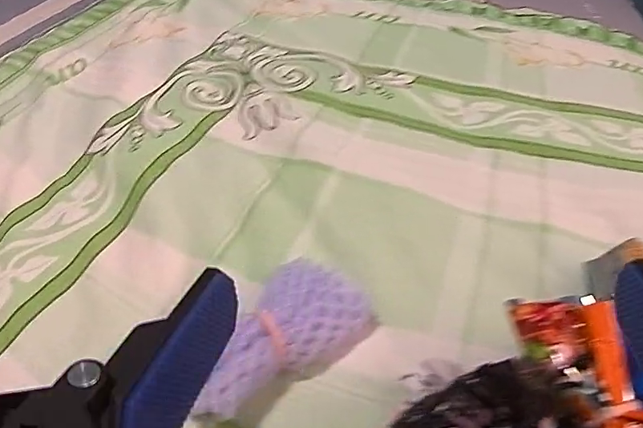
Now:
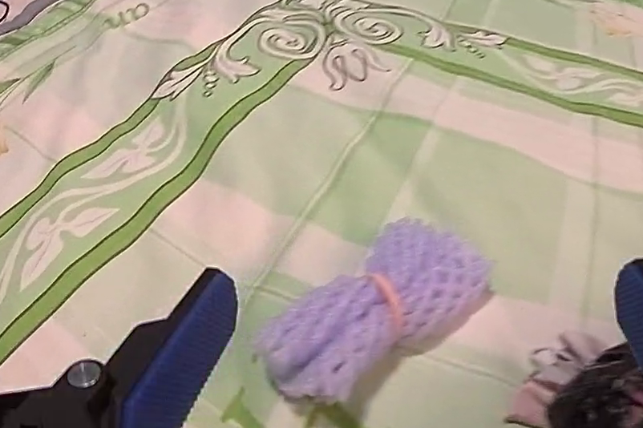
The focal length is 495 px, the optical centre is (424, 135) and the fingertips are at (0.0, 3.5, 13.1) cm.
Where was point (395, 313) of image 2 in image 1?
[277, 344]
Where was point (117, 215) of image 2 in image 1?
[57, 262]
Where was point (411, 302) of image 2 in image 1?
[292, 334]
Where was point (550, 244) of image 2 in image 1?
[437, 276]
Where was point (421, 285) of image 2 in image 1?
[302, 319]
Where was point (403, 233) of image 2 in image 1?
[292, 273]
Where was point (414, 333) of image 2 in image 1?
[297, 361]
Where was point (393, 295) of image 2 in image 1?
[275, 328]
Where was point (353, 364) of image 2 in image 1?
[236, 388]
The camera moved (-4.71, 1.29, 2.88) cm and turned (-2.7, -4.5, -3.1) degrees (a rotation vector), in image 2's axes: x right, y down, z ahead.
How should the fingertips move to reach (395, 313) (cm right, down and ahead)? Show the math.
In image 1: (277, 344)
Lens distortion: too large to triangulate
Depth by eye ≈ 20.0 cm
Right of the camera ≈ -1.2 cm
Down from the camera ≈ 7.6 cm
From the fingertips = (right, down, depth) − fingertips = (-1.2, 7.6, 20.0) − (0.0, 3.5, 13.1) = (-1.2, 4.1, 6.9) cm
Is that point where the fingertips would close? no
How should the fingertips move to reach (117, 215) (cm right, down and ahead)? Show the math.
In image 1: (57, 262)
Lens distortion: too large to triangulate
Depth by eye ≈ 25.1 cm
Right of the camera ≈ -18.3 cm
Down from the camera ≈ 4.8 cm
From the fingertips = (right, down, depth) − fingertips = (-18.3, 4.8, 25.1) − (0.0, 3.5, 13.1) = (-18.3, 1.3, 12.0) cm
Is that point where the fingertips would close? no
